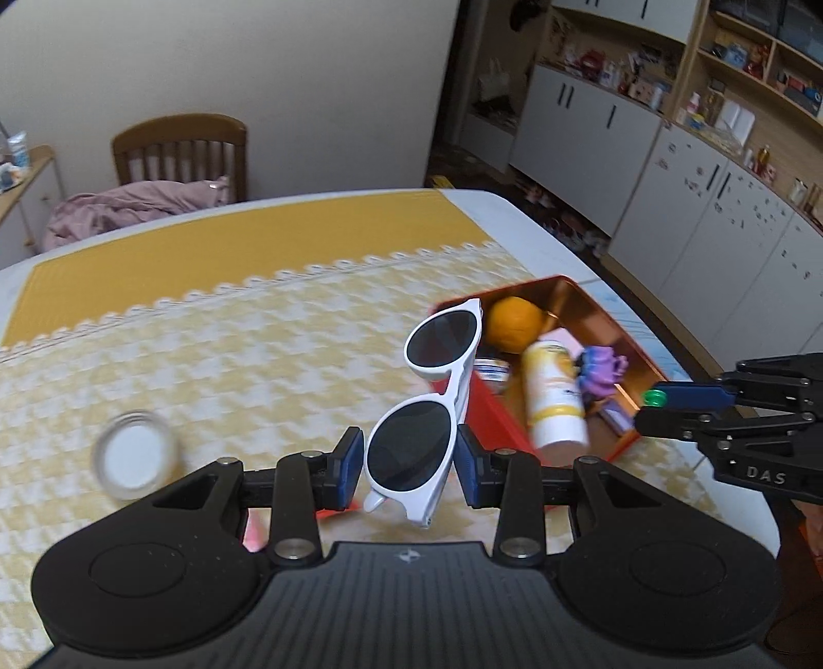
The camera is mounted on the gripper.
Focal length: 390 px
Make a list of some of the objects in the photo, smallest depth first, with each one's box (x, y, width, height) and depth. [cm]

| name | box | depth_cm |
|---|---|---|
| red box | [433, 276, 234, 184] | 26.1 |
| white plastic bottle | [522, 340, 67, 126] | 27.9 |
| purple toy | [578, 346, 50, 58] | 31.6 |
| orange fruit | [484, 296, 62, 59] | 34.0 |
| pink cloth | [43, 177, 186, 74] | 77.9 |
| wooden chair | [112, 113, 135, 89] | 86.6 |
| white cabinet | [609, 124, 119, 171] | 145.0 |
| white cabinet | [511, 66, 149, 168] | 188.5 |

